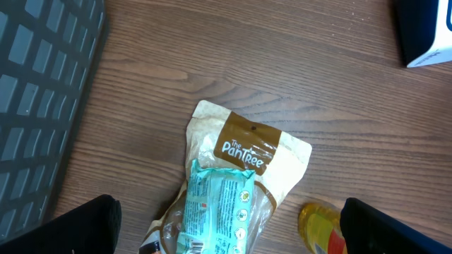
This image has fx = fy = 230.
Which way should a wrist camera swing, right or left, to re-center its view from the yellow bottle seen at (319, 228) to the teal packet seen at (214, 230)? Answer: Left
Is this statement true or false: the yellow bottle seen at (319, 228) is not to the right of the teal packet seen at (214, 230)? Answer: False
